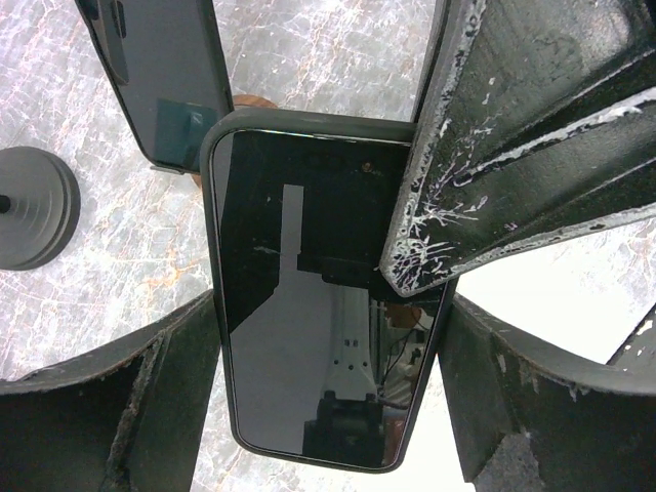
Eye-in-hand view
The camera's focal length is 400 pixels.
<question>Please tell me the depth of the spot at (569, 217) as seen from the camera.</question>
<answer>0.088m.</answer>
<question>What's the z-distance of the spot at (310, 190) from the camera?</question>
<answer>0.107m.</answer>
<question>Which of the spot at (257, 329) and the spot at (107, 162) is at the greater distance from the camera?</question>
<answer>The spot at (107, 162).</answer>
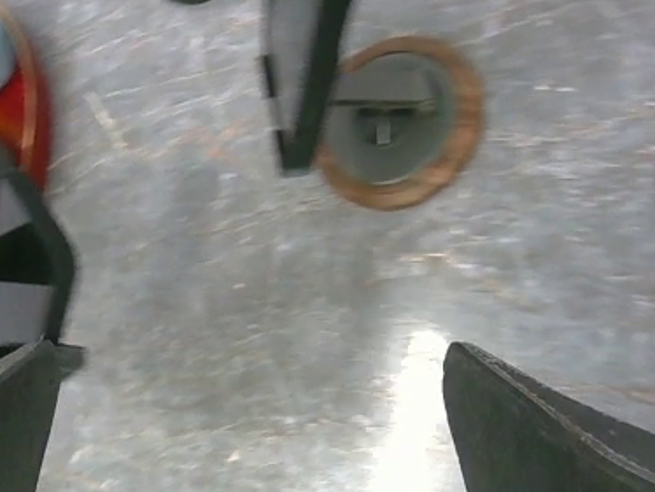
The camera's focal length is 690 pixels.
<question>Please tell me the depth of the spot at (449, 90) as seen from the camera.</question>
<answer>0.349m.</answer>
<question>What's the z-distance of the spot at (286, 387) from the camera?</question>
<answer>0.371m.</answer>
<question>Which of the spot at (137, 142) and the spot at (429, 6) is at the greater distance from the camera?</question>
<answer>The spot at (137, 142).</answer>
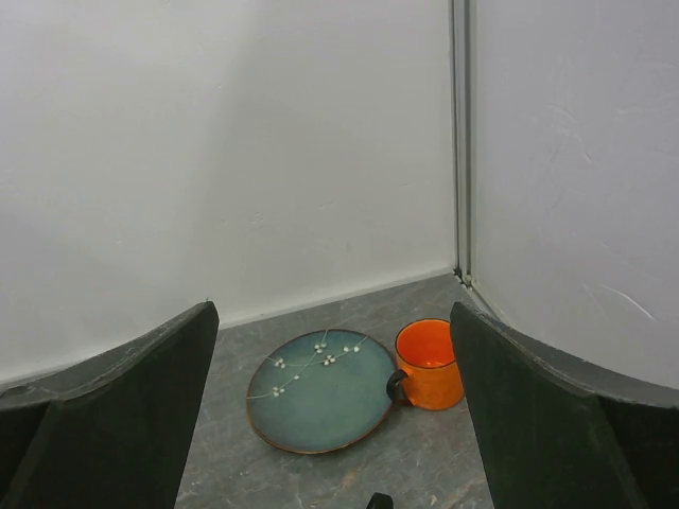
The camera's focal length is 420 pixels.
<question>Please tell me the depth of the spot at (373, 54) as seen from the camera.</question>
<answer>0.603m.</answer>
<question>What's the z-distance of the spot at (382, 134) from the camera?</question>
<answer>0.664m.</answer>
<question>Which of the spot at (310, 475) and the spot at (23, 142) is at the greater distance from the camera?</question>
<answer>The spot at (23, 142).</answer>
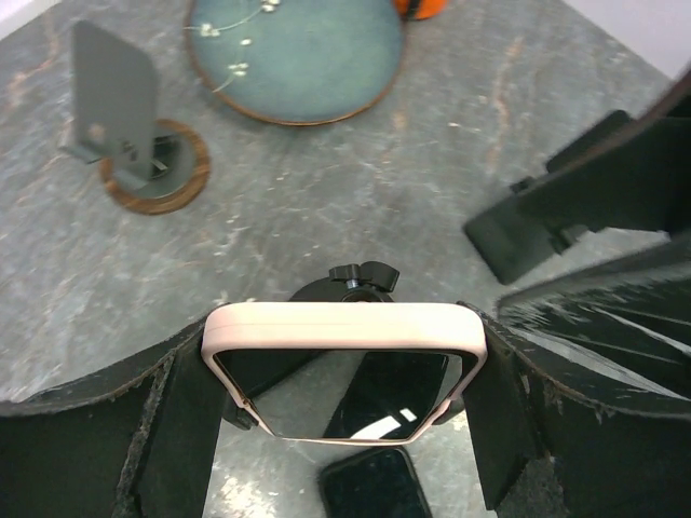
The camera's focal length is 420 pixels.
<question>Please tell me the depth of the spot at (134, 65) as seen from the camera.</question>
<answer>0.271m.</answer>
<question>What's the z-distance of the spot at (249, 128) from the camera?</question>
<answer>0.403m.</answer>
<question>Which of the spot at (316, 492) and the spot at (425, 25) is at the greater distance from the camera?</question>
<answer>The spot at (425, 25).</answer>
